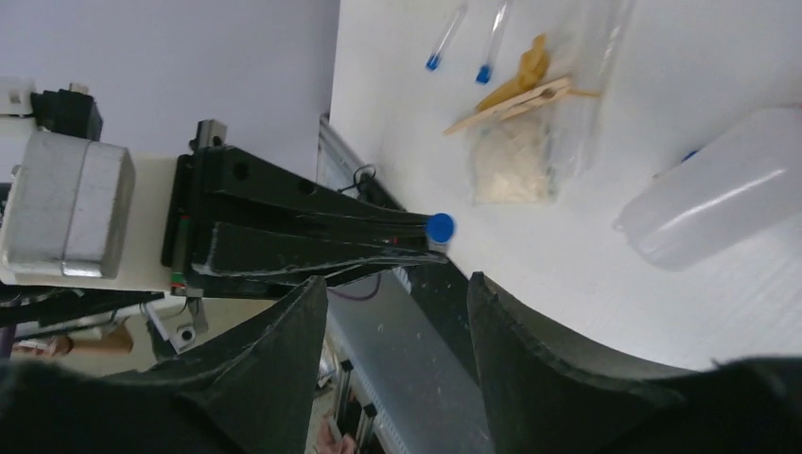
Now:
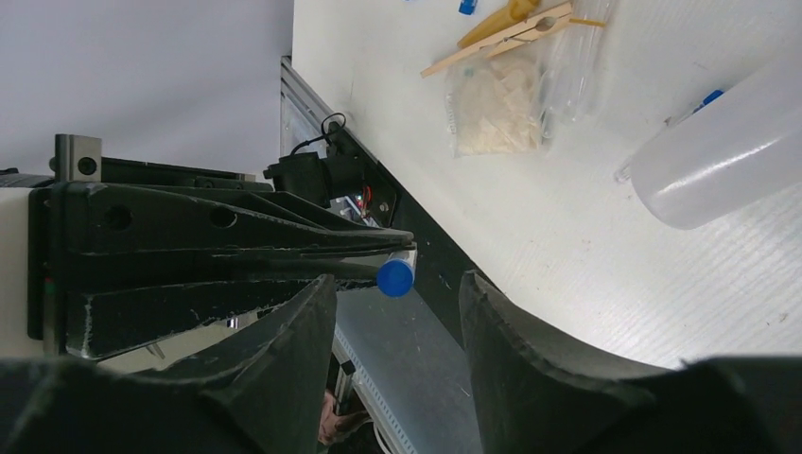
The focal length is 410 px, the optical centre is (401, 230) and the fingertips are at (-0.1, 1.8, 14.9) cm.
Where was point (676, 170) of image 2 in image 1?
[663, 216]
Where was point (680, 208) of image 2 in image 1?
[668, 250]
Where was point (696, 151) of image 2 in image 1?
[679, 199]
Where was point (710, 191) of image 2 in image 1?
[693, 234]
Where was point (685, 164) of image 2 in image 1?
[670, 210]
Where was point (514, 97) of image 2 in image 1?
[523, 154]
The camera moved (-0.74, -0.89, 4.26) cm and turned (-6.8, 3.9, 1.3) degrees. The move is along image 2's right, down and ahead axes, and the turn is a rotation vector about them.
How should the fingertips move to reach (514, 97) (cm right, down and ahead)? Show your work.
Same point in image 1: (523, 154)
Lens distortion: small
Without the rotation = (523, 154) rotated by (6.8, -3.9, -1.3) degrees = (494, 102)
Disparity in x = 494 − 514 = -20 px
Pixels from centre = 494 − 401 = 93 px
Depth = (focal length × move right − pixels from centre × move ahead) / disparity = (410 × (-0.74) − 93 × 4.26) / (-20) = (-303.4 − 396.18) / (-20) = -699.58 / (-20) = 35.0 cm
Right of the camera = (x − centre x) × depth / focal length = (514 − 401) × 35.0 / 410 = 9.6 cm
Down from the camera = (y − centre y) × depth / focal length = (97 − 230) × 35.0 / 410 = -11.4 cm
Offset = (right, down, depth) − fingertips = (9.6, -11.4, 35.0) − (-0.1, 1.8, 14.9) = (9.7, -13.2, 20.1) cm
Between the fingers? no
